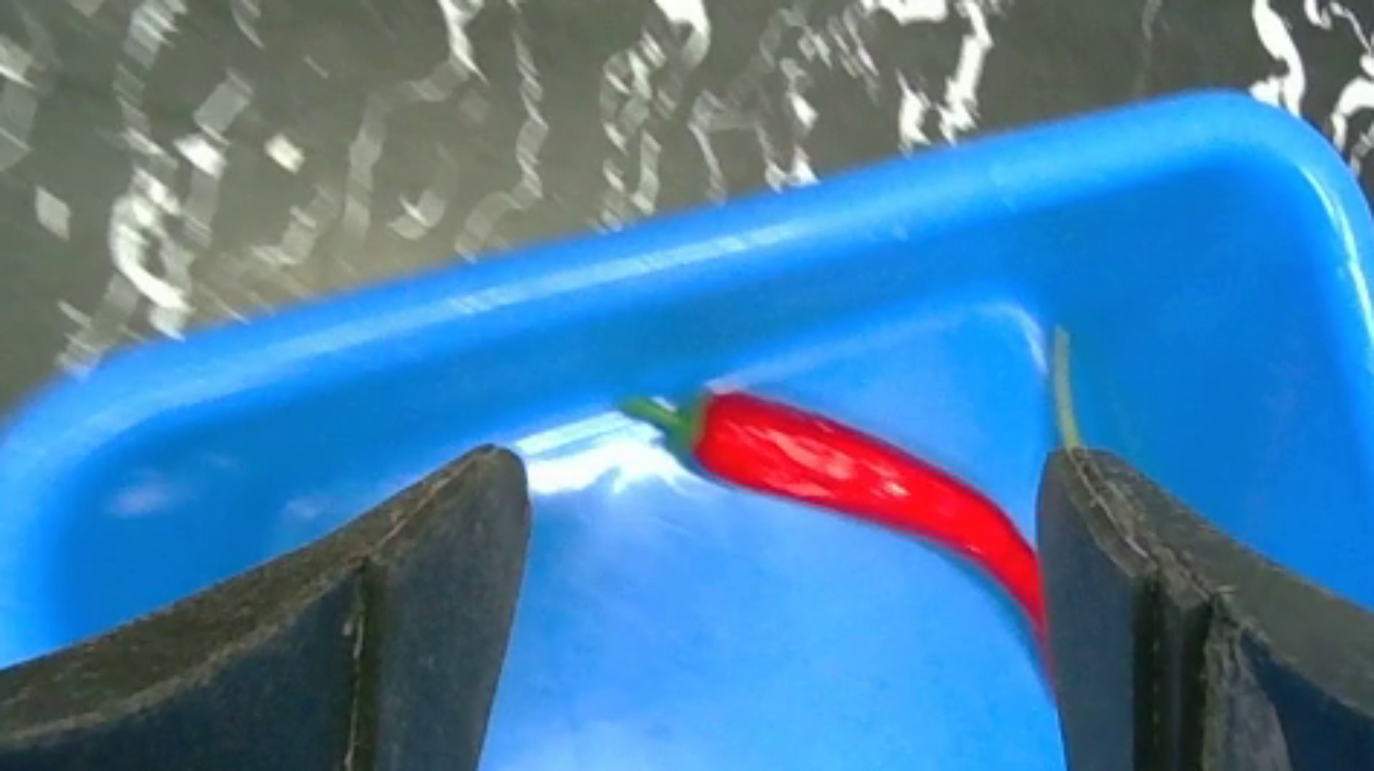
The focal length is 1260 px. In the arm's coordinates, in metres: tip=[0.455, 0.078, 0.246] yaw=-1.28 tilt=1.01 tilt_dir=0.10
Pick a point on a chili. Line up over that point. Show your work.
Chili: at (865, 479)
Going straight down, the gripper lands at: (577, 462)
Gap right in the picture ≈ 0.078 m
Gap up in the picture ≈ -0.006 m
Picture right, in the arm's axes = (cos(yaw), sin(yaw)) = (cos(-1.28), sin(-1.28)) = (0.287, -0.958)
Picture up, in the arm's axes = (-sin(yaw), cos(yaw)) = (0.958, 0.287)
Move = gap right · picture right + gap up · picture up = 0.078 · (0.287, -0.958) + (-0.006) · (0.958, 0.287) = (0.017, -0.076) m
New position = tip + move = (0.455, 0.078) + (0.017, -0.076) = (0.472, 0.002) m
Distance to move = √(0.017² + (-0.076)²) = 0.078 m
Lined up to begin with (within 0.02 m)? 0.078 ≥ 0.02, so no
